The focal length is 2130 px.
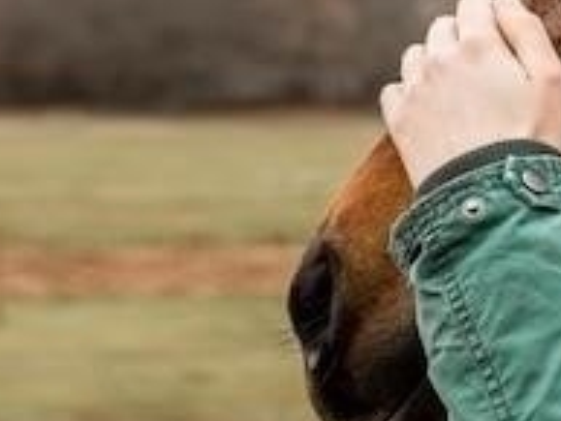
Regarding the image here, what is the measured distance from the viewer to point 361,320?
233cm

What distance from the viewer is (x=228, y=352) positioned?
60.6ft

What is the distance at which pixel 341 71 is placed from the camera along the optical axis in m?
53.8

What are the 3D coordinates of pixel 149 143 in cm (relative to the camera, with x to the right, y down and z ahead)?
(-310, -158, 5040)

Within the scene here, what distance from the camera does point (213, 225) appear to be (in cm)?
2960

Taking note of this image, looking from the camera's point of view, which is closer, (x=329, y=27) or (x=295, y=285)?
(x=295, y=285)

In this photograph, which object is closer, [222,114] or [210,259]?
[210,259]

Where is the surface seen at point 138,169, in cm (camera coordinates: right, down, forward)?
(-276, -79, 4123)

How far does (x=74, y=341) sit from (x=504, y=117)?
1732 cm

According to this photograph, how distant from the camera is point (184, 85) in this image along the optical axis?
61.3 m

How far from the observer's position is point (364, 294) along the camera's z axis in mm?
2320

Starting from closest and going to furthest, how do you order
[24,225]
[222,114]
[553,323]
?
1. [553,323]
2. [24,225]
3. [222,114]

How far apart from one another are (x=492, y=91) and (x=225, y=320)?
18367 millimetres

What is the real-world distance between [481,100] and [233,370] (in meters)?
15.3

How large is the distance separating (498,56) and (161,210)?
29.9 meters

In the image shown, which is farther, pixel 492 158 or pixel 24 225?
pixel 24 225

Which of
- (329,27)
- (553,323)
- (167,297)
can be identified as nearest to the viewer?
(553,323)

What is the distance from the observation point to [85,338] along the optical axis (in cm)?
1949

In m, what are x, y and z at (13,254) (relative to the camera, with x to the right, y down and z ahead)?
(-3.35, 0.54, 26.72)

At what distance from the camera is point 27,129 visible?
5692cm

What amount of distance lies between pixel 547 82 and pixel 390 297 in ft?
0.95

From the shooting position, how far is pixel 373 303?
2319 millimetres

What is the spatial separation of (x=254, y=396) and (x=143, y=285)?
25.2 feet
